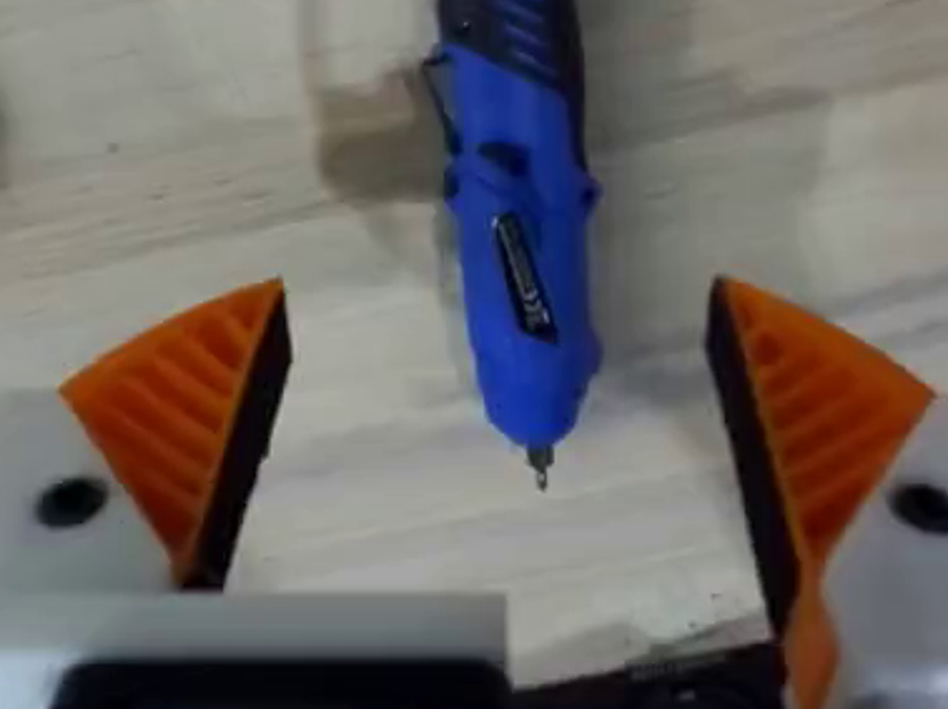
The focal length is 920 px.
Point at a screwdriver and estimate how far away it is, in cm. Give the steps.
Pixel: (510, 199)
Edge pixels: (444, 188), (588, 172)
Apparent size = sqrt((588 - 444)^2 + (188 - 172)^2) = 145 px
Physical size: about 5.0 cm
Distance = focal length * physical size / apparent size = 920 * 5.0 / 145 = 31.7 cm
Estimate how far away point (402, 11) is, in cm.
33.0
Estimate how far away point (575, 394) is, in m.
0.339
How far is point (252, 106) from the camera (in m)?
0.340
